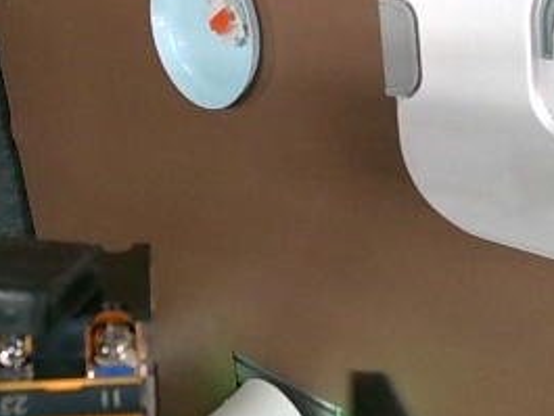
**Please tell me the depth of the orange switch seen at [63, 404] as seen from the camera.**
Looks like 18.8 centimeters.

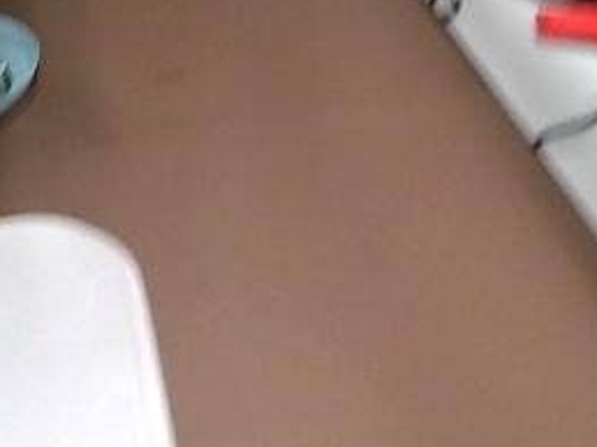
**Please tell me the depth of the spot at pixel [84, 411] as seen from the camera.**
Looks like 38.3 centimeters.

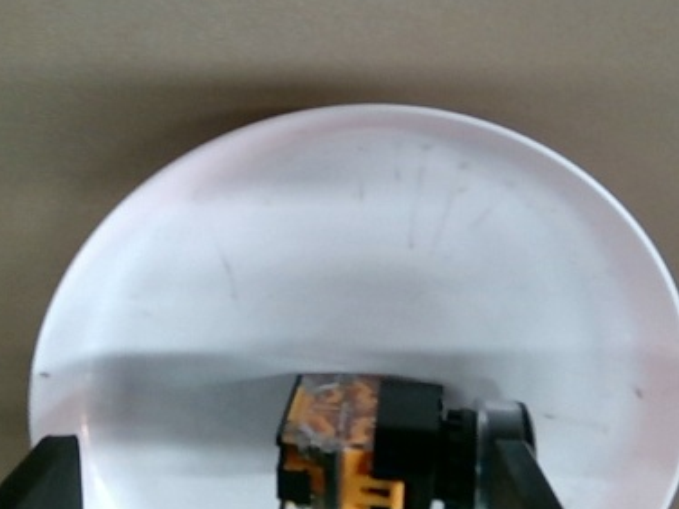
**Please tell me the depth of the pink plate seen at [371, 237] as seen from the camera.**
Looks like 19.9 centimeters.

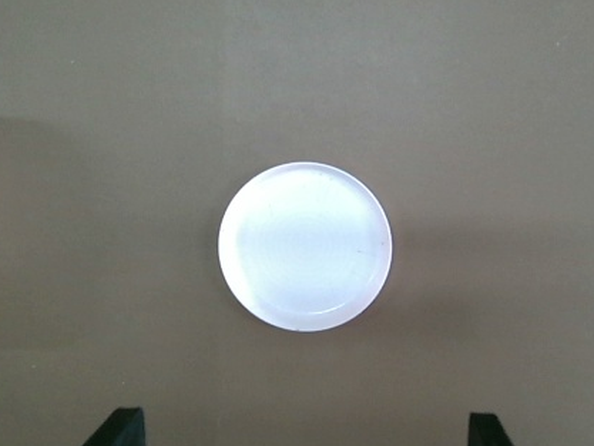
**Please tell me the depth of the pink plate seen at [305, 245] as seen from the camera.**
Looks like 60.7 centimeters.

